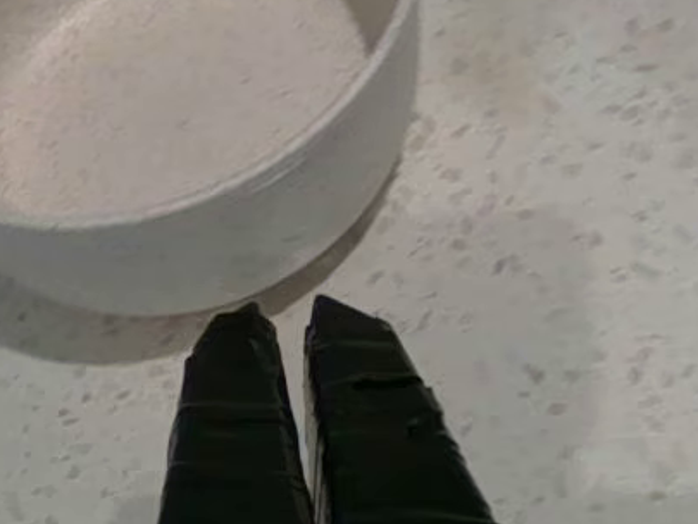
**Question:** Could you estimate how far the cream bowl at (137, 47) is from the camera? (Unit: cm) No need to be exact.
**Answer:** 28 centimeters.

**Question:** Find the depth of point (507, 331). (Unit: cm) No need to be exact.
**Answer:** 24 centimeters.

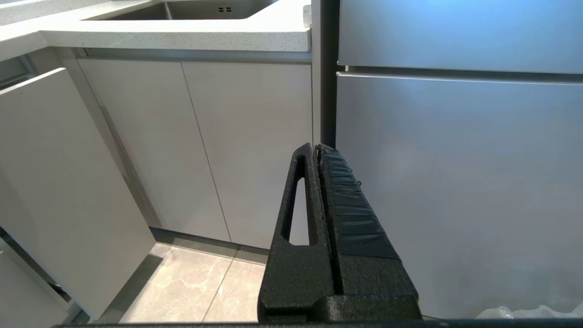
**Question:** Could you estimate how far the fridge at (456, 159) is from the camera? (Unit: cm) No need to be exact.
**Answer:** 51 centimeters.

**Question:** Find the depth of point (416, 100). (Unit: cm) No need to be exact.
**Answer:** 47 centimeters.

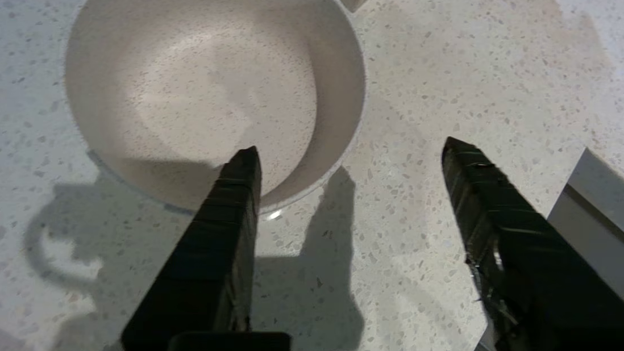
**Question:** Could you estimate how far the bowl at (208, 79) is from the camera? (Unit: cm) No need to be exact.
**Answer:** 20 centimeters.

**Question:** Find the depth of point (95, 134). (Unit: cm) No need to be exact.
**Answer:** 14 centimeters.

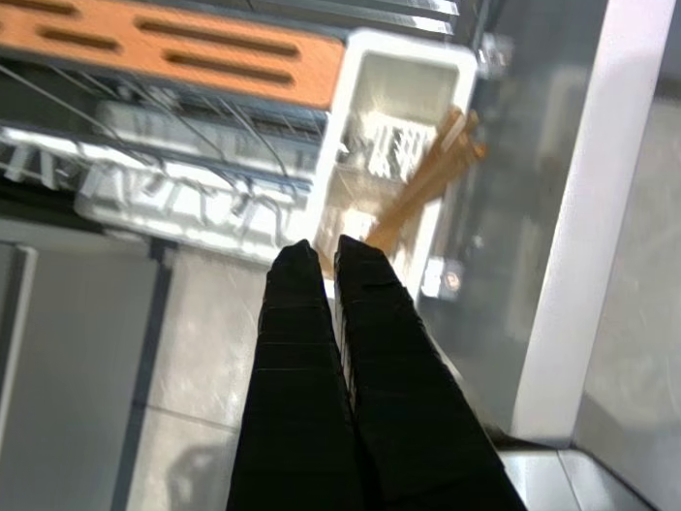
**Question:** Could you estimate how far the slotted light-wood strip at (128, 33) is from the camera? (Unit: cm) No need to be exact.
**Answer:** 40 centimeters.

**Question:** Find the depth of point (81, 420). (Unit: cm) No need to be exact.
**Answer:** 73 centimeters.

